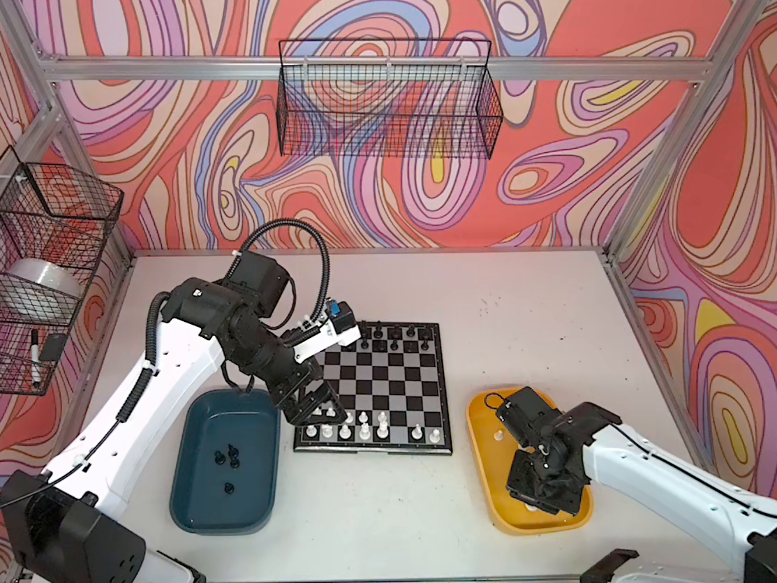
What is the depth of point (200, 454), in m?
0.901
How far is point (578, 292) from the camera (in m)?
1.170
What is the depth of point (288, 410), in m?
0.638
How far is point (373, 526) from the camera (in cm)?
83.6
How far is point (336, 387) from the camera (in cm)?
98.0
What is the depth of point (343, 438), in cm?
91.2
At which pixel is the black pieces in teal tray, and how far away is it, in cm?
(232, 458), 89.0 cm
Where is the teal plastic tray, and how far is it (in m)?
(224, 479), 0.887 m
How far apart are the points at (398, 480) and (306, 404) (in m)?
0.357
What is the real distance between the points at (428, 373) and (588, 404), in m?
0.392
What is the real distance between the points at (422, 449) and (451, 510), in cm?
10.9
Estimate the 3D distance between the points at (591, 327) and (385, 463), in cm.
55.5
